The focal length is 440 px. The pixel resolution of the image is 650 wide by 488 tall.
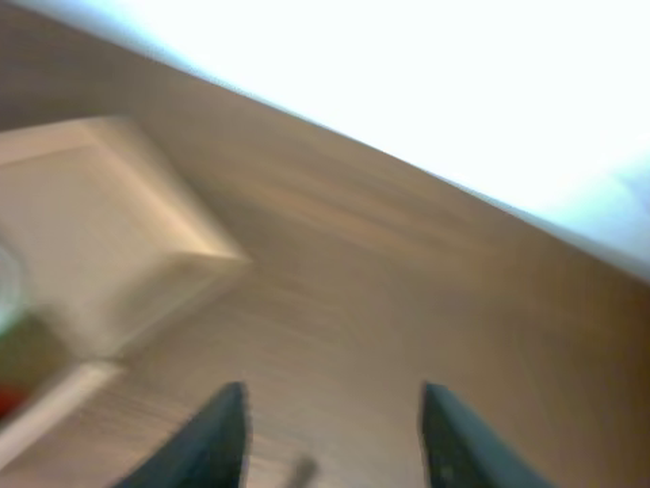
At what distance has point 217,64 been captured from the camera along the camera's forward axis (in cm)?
56.5

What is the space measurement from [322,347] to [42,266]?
300 mm

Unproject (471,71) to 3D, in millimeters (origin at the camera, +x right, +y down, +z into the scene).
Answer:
(159, -186, 467)

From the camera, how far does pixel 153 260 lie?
47.6 cm

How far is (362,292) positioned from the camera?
1.757 ft

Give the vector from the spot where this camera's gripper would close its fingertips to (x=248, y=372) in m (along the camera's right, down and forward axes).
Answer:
(-0.082, 0.100, 0.370)

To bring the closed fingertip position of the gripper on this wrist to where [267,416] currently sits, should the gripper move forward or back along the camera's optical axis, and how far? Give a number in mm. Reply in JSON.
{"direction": "forward", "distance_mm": 360}

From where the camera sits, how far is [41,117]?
49.3cm

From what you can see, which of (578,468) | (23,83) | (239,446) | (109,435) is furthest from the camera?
(578,468)

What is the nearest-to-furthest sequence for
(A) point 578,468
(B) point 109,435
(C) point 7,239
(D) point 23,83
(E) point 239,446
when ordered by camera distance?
(E) point 239,446 → (B) point 109,435 → (C) point 7,239 → (D) point 23,83 → (A) point 578,468

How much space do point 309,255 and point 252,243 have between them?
0.227ft

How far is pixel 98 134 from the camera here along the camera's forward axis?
0.505 metres

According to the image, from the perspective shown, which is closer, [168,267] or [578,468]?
[168,267]

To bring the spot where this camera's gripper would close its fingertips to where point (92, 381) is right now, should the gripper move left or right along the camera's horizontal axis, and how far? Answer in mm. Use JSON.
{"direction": "left", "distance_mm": 223}

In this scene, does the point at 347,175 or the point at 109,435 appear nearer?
the point at 109,435

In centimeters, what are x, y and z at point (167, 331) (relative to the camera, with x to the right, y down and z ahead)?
(-16.2, 9.0, 45.5)

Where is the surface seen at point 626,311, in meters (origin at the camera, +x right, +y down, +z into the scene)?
(0.461, 0.103, 0.656)

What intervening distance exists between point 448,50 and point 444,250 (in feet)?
0.836

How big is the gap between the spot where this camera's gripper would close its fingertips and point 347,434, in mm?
415

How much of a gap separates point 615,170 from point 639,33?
0.636ft

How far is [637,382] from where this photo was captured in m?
0.614

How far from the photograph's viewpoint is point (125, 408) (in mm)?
421

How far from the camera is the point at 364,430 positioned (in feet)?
1.573

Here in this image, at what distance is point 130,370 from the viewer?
1.422 feet

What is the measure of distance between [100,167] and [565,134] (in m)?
0.535

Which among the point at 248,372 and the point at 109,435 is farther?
the point at 248,372

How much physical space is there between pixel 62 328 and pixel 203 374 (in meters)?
0.141
